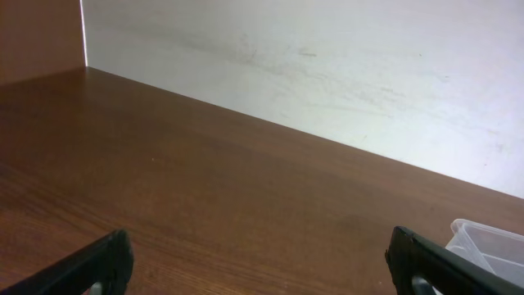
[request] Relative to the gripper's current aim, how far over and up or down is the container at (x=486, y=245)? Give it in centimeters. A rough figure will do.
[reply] 24 centimetres right, 15 centimetres down
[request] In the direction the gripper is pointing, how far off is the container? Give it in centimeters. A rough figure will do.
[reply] 14 centimetres
